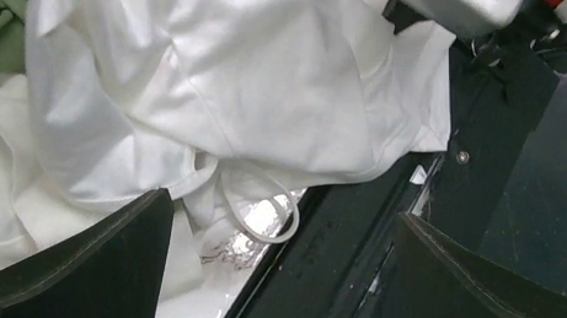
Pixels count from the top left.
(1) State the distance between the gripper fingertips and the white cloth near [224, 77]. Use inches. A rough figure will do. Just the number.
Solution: 5
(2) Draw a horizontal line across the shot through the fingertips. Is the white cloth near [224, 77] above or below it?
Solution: above
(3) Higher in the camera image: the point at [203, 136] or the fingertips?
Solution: the point at [203, 136]
